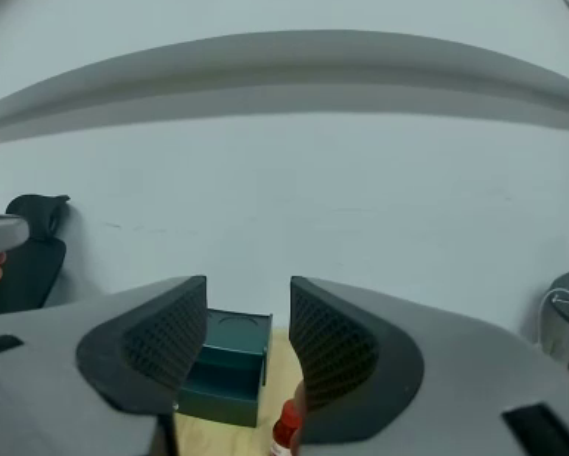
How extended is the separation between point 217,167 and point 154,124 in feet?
0.890

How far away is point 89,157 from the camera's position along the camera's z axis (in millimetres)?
577

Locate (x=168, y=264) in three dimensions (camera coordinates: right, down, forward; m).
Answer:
(-0.329, 0.120, 0.606)

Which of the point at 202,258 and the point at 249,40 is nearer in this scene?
the point at 249,40

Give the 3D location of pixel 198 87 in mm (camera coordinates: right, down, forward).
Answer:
(-267, -433, 567)

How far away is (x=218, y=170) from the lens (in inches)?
23.11

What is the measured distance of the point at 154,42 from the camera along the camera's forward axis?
398mm

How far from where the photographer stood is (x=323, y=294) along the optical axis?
10.1 centimetres

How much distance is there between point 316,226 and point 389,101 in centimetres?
44.0

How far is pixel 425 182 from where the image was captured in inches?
23.56

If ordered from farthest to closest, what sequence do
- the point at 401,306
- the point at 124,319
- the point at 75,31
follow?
the point at 75,31
the point at 401,306
the point at 124,319

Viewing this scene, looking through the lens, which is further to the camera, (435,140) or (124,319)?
(435,140)

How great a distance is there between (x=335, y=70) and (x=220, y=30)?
0.368 m

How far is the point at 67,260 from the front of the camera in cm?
60.9

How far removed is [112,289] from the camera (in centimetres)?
61.6

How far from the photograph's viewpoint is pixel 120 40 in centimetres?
39.3

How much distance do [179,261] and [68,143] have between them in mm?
656

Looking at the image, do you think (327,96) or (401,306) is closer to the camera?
(401,306)

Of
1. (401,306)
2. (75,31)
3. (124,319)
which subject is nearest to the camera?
(124,319)

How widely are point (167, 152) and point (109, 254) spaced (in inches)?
15.32

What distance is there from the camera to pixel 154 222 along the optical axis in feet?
1.958

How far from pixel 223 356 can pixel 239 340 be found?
4.3 centimetres

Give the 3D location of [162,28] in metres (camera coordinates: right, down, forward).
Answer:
(-0.331, -0.542, 0.395)
